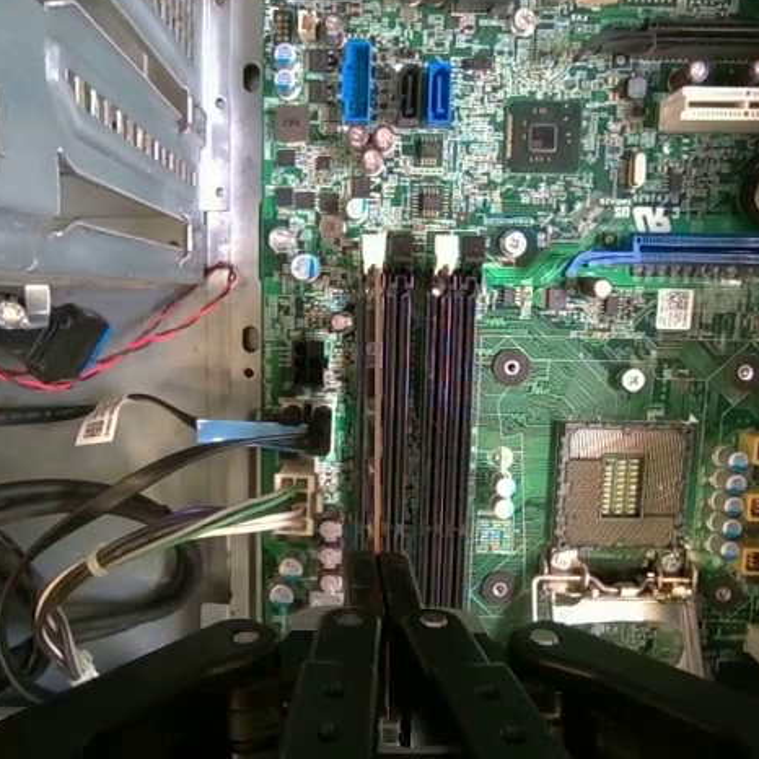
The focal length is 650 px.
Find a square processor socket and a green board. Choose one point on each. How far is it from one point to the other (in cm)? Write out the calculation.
Square processor socket: pixel (621, 473), depth: about 21.0 cm
Green board: pixel (484, 179), depth: about 19.9 cm
Difference in the image plane: about 10.4 cm
Depth difference = 21.0 - 19.9 = 1.1 cm
Distance = sqrt(difference in the image plane^2 + depth difference^2) = sqrt(10.4^2 + 1.1^2) = 10.5 cm
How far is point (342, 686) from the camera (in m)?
0.090
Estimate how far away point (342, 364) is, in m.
0.205
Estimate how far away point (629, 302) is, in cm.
20.4
